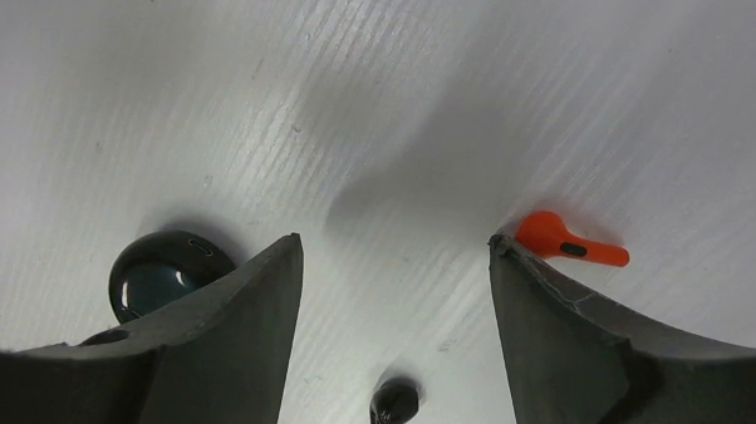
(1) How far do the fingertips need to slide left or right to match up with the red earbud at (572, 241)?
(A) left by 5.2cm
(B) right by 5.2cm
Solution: B
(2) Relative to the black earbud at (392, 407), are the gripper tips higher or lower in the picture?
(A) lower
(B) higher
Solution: B
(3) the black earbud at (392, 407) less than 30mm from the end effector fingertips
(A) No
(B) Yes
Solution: A
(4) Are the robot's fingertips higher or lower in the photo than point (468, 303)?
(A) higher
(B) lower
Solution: A
